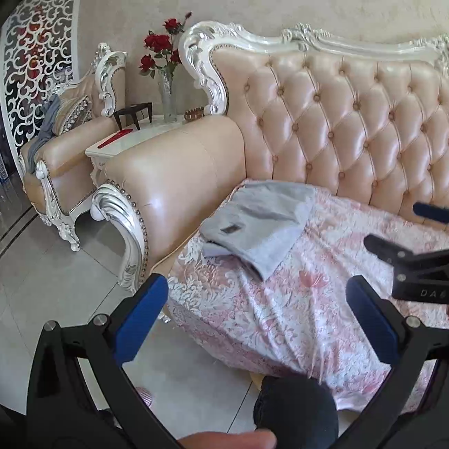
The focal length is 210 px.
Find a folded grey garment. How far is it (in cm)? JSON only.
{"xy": [257, 225], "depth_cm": 48.5}
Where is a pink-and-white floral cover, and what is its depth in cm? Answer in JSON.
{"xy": [288, 304], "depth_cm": 35.5}
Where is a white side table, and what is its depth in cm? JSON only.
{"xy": [129, 137], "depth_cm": 85.9}
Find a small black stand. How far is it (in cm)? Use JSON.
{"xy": [131, 114], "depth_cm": 95.6}
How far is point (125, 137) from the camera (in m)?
0.87
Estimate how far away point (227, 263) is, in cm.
41.9
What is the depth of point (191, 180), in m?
0.55
